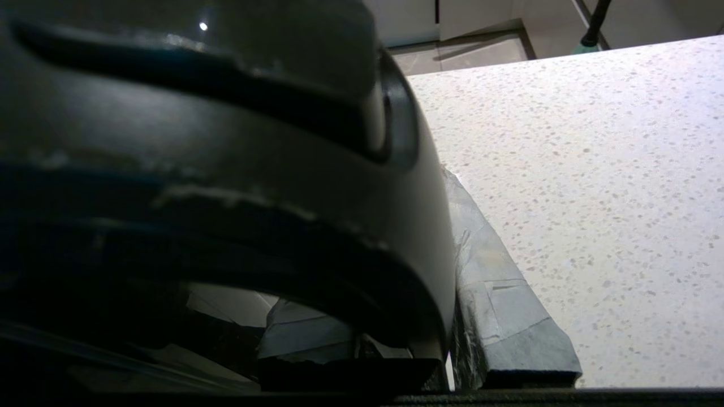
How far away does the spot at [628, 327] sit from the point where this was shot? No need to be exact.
0.23 m
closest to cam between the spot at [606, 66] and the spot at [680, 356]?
The spot at [680, 356]
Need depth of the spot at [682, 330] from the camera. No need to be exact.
0.23 m
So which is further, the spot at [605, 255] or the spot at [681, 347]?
The spot at [605, 255]
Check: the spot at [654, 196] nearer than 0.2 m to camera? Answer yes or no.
No
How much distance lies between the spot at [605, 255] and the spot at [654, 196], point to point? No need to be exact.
0.07 m
